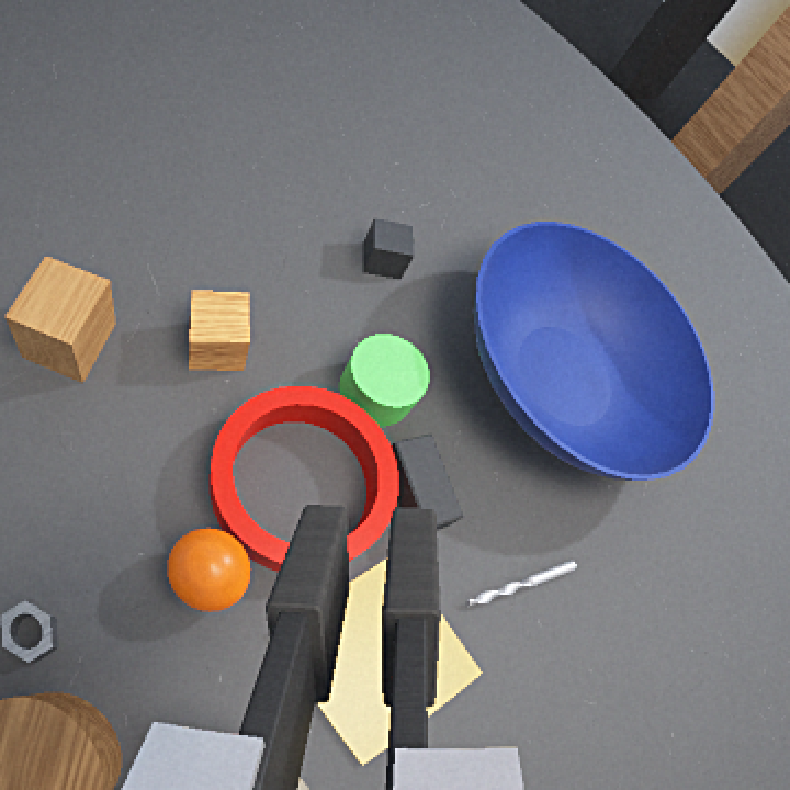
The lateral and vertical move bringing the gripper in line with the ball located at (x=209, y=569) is 81 millimetres left and 69 millimetres down.
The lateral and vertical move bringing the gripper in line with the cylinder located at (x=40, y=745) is 131 millimetres left and 101 millimetres down.
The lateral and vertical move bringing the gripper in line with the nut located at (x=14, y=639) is 177 millimetres left and 98 millimetres down.
